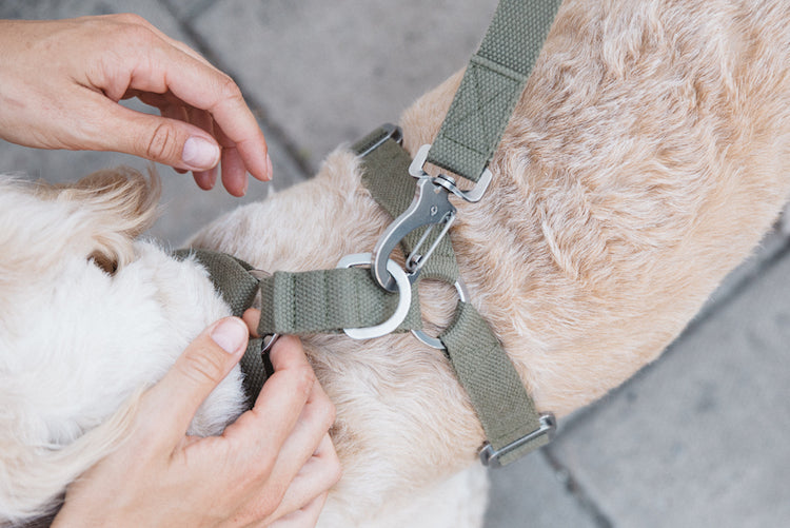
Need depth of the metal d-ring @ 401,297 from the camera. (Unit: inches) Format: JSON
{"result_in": 12.7}

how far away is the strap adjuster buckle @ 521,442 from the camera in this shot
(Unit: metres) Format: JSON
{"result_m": 0.368}

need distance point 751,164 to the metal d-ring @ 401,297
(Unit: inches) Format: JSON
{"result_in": 6.7}

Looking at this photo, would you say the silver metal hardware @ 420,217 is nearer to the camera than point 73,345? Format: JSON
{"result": false}

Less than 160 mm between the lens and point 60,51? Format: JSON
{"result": false}

